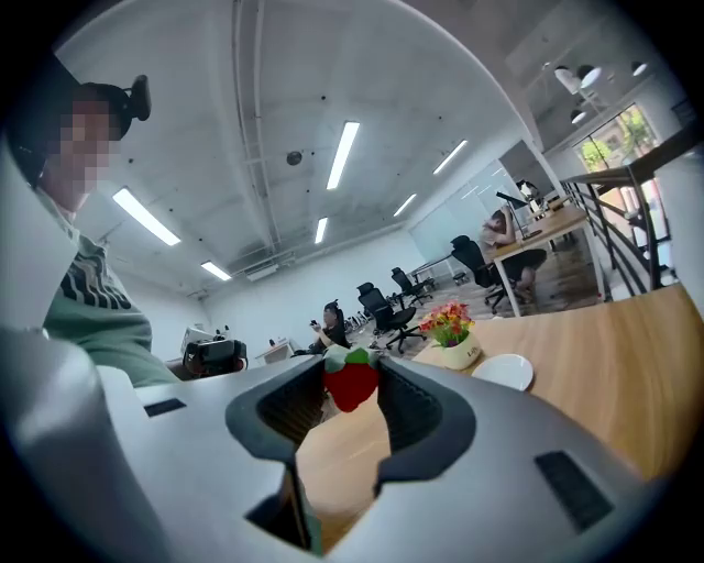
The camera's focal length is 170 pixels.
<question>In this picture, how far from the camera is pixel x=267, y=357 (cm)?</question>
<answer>439.1 cm</answer>
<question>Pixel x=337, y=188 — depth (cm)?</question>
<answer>397.4 cm</answer>
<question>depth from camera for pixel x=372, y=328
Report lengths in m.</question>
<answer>4.283 m</answer>
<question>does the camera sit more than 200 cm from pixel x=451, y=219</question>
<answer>Yes</answer>
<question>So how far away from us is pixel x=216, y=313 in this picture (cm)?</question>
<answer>427.1 cm</answer>
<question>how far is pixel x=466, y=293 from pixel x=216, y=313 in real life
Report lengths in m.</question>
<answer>6.730 m</answer>
